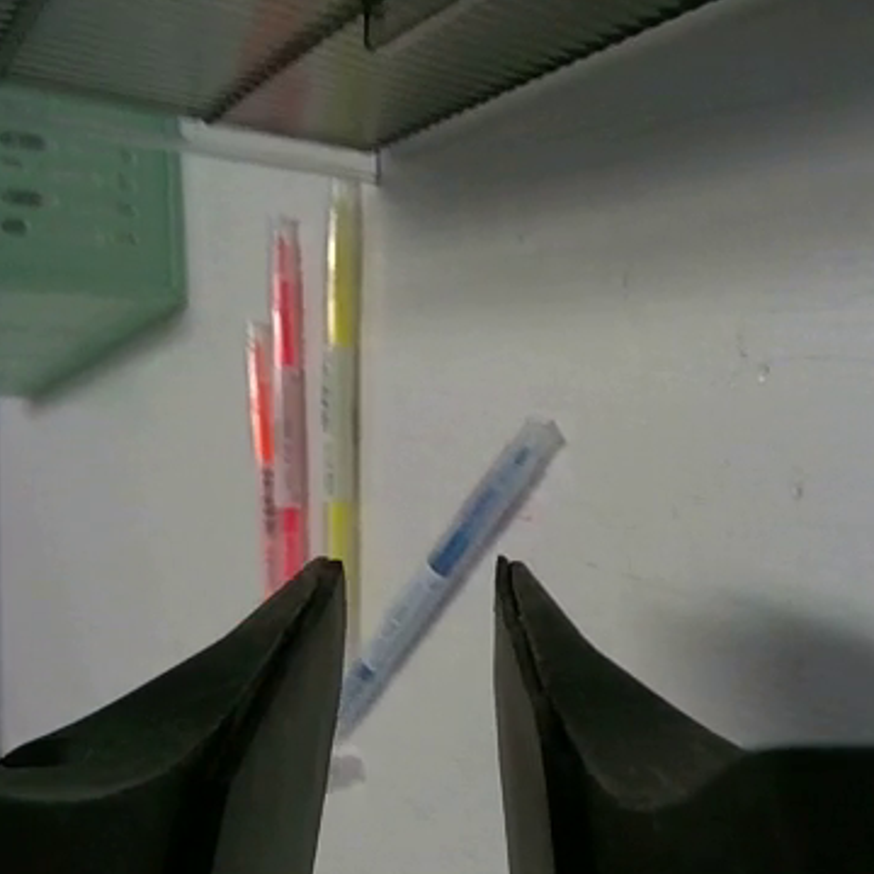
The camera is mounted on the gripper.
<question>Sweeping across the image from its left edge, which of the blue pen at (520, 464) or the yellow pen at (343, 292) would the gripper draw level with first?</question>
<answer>the yellow pen</answer>
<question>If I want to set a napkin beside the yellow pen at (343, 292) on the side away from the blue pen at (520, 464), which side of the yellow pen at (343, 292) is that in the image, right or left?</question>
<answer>left</answer>
